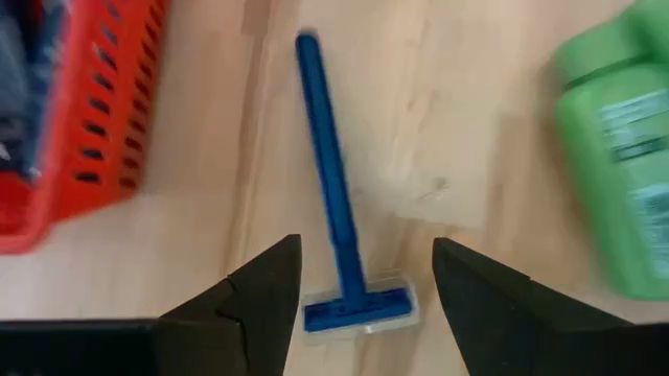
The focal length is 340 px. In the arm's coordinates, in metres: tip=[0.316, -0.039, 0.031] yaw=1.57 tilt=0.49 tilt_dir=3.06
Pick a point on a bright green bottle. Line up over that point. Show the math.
Bright green bottle: pixel (614, 103)
Going straight down, the gripper lands at: (363, 249)
Gap right in the picture ~ 0.084 m
Gap up in the picture ~ 0.049 m
Picture right, in the arm's axes = (cos(yaw), sin(yaw)) = (cos(1.57), sin(1.57)) = (0.001, 1.000)
Picture up, in the arm's axes = (-sin(yaw), cos(yaw)) = (-1.000, 0.001)
Move = gap right * picture right + gap up * picture up = 0.084 * (0.001, 1.000) + 0.049 * (-1.000, 0.001) = (-0.049, 0.084) m
Goal = tip + move = (0.316, -0.039) + (-0.049, 0.084) = (0.267, 0.045) m
Length of the move = sqrt((-0.049)**2 + 0.084**2) = 0.097 m
Lined up before the move (within 0.02 m)? 0.097 >= 0.02, so no
